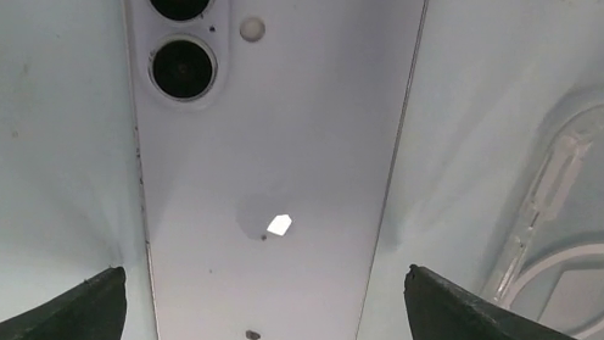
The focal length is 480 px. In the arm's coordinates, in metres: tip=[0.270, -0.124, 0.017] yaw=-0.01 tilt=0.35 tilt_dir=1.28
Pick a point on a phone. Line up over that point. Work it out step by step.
Phone: pixel (273, 37)
Going straight down, the gripper lands at: (260, 264)
Error right in the picture: about 0.004 m
Error up in the picture: about 0.071 m
Picture right, in the arm's axes = (cos(yaw), sin(yaw)) = (cos(-0.01), sin(-0.01)) = (1.000, -0.010)
Picture up, in the arm's axes = (-sin(yaw), cos(yaw)) = (0.010, 1.000)
Move = error right * picture right + error up * picture up = 0.004 * (1.000, -0.010) + 0.071 * (0.010, 1.000) = (0.005, 0.071) m
New position = tip + move = (0.270, -0.124) + (0.005, 0.071) = (0.275, -0.053) m
Distance to move = sqrt(0.005^2 + 0.071^2) = 0.071 m
Lined up before moving (within 0.02 m)? 0.071 >= 0.02, so no
